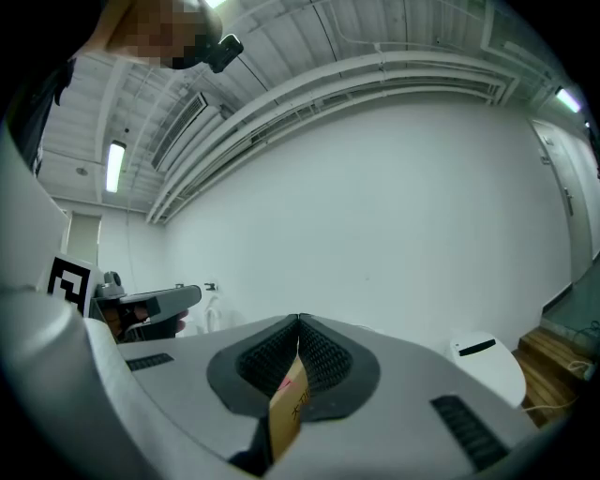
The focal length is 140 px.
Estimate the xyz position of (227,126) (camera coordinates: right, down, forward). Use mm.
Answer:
(-720, -1135, 1068)

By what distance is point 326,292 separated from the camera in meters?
1.070

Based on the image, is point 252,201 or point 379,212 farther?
point 252,201

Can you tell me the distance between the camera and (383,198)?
0.968 m

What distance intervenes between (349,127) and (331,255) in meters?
1.243

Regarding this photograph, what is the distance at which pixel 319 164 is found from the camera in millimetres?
1212

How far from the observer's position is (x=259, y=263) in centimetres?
136.0

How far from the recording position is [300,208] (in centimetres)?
124.1

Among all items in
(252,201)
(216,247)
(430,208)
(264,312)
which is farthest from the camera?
(216,247)

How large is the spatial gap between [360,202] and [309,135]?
93.0 cm

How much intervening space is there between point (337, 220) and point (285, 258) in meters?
0.551

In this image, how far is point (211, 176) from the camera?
1799mm

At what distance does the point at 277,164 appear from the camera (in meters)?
1.412

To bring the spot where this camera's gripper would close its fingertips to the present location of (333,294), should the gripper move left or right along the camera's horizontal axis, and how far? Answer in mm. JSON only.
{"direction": "right", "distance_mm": 261}

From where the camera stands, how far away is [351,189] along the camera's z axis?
1076mm

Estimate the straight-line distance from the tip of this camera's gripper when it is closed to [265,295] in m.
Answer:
1.322

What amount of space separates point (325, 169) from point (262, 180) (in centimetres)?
70.2

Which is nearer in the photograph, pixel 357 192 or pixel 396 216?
pixel 396 216

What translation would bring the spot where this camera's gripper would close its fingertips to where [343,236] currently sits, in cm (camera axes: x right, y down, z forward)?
(34.0, -8.9, 96.0)

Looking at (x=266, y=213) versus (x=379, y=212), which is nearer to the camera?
(x=379, y=212)

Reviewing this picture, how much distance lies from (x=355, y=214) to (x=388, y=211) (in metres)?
0.250

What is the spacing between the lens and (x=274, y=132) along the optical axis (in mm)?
1416

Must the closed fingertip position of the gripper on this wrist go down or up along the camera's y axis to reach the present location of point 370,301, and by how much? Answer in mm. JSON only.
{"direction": "down", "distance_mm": 388}

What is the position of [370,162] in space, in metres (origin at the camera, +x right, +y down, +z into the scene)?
(0.589, -0.661, 1.026)

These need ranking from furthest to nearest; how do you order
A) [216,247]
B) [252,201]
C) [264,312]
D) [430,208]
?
[216,247], [252,201], [264,312], [430,208]

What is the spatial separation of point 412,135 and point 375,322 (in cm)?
160.1

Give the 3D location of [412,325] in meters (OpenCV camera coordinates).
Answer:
(0.812, 0.616, 0.779)
